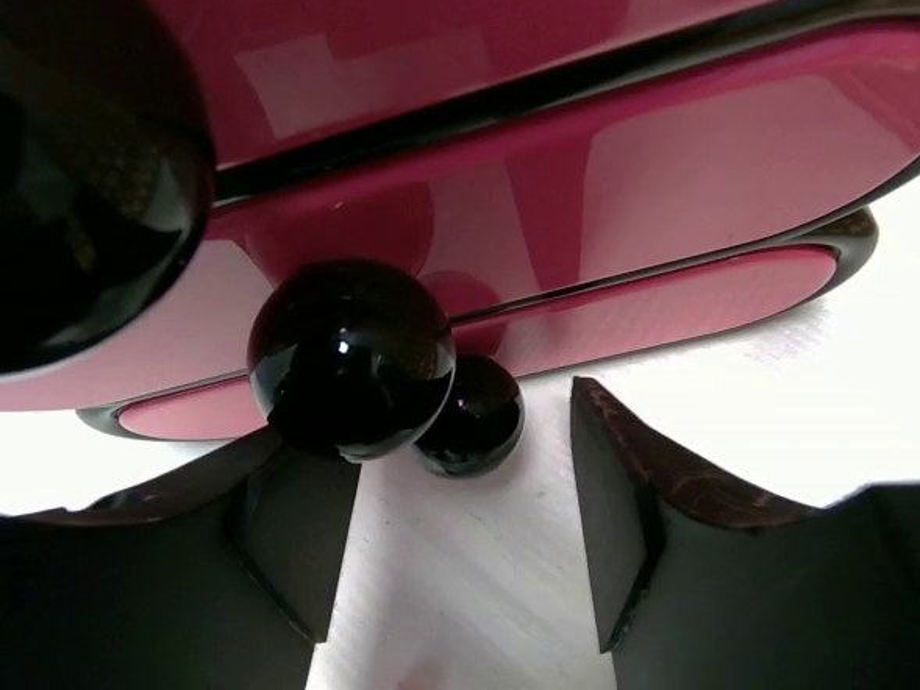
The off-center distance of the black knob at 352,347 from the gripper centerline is 1.3 centimeters left.
